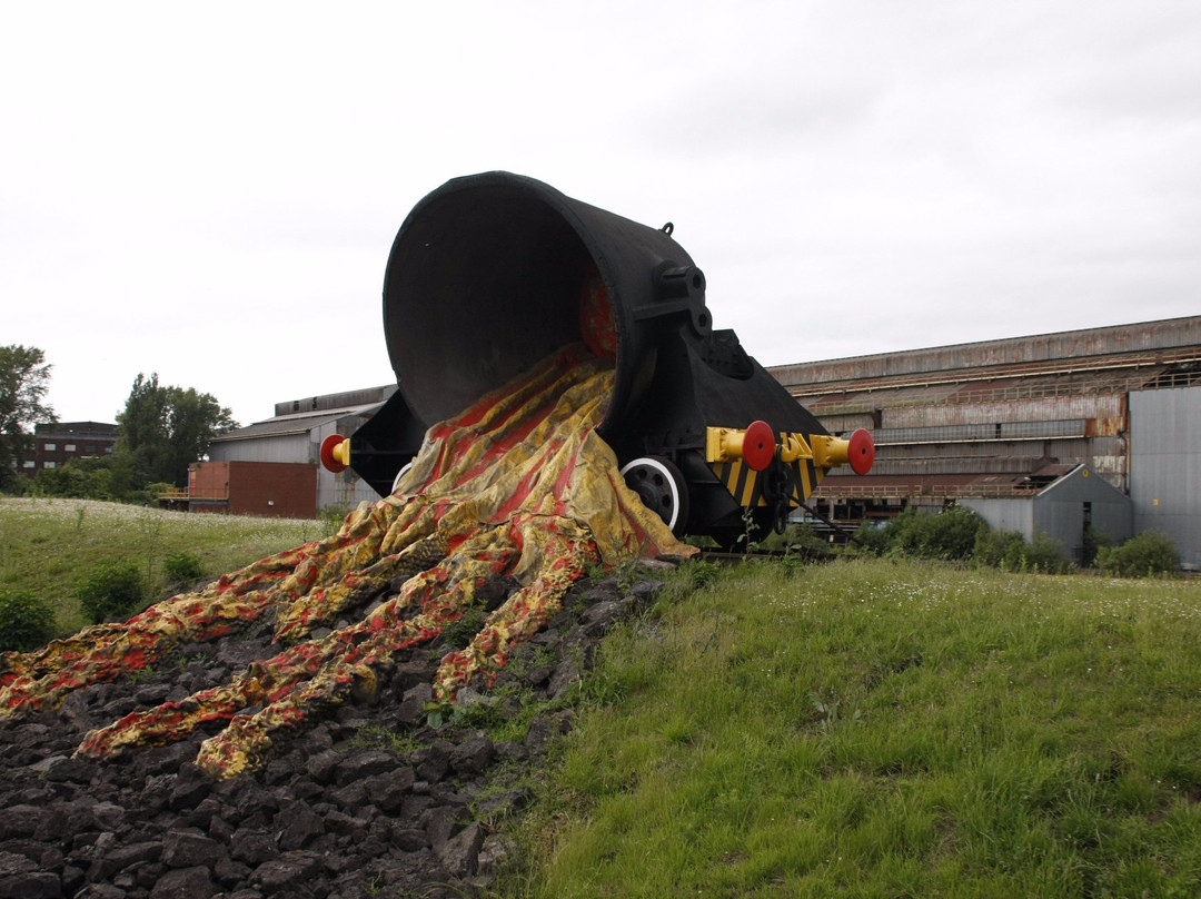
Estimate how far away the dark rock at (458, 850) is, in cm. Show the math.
Endpoints: (471, 823), (471, 876)
Physical span ≈ 22.8 cm
Apparent span = 876 - 823 = 53 px
Focal length ≈ 950 px
Depth = focal length * physical span / apparent span = 950 * 22.8 / 53 = 408.7 cm
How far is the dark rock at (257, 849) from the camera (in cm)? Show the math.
Endpoints: (229, 847), (277, 847)
Physical span ≈ 21.5 cm
Apparent span = 277 - 229 = 48 px
Depth = focal length * physical span / apparent span = 950 * 21.5 / 48 = 425.5 cm
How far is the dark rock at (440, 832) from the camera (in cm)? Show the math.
Endpoints: (445, 805), (434, 852)
Physical span ≈ 21.7 cm
Apparent span = sqrt((445 - 434)^2 + (852 - 805)^2) = 48 px
Depth = focal length * physical span / apparent span = 950 * 21.7 / 48 = 429.5 cm
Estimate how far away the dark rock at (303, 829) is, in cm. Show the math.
Endpoints: (299, 800), (299, 849)
Physical span ≈ 21.9 cm
Apparent span = 849 - 800 = 49 px
Depth = focal length * physical span / apparent span = 950 * 21.9 / 49 = 424.6 cm
